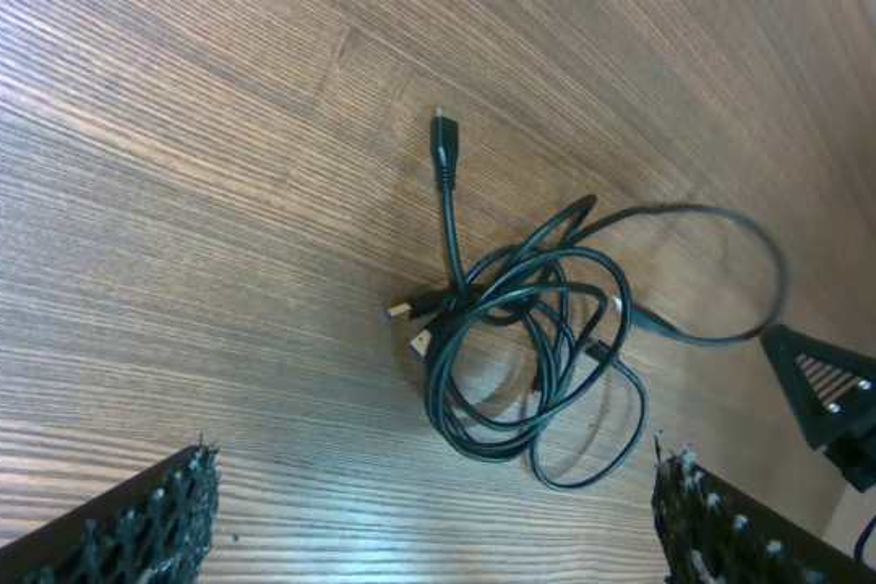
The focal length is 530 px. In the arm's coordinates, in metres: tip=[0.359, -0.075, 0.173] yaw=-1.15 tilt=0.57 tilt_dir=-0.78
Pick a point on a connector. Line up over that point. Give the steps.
Connector: pixel (445, 127)
Where the gripper would land: (240, 276)
Offset right in the image ≈ 0.110 m
Offset up in the image ≈ 0.071 m
Image right, in the arm's axes = (cos(yaw), sin(yaw)) = (cos(-1.15), sin(-1.15)) = (0.408, -0.913)
Image up, in the arm's axes = (-sin(yaw), cos(yaw)) = (0.913, 0.408)
Move = offset right × image right + offset up × image up = 0.110 × (0.408, -0.913) + 0.071 × (0.913, 0.408) = (0.110, -0.071) m
New position = tip + move = (0.359, -0.075) + (0.110, -0.071) = (0.469, -0.146) m
Length of the move = √(0.110² + (-0.071)²) = 0.131 m
Already lined up (within 0.02 m)? 0.131 ≥ 0.02, so no
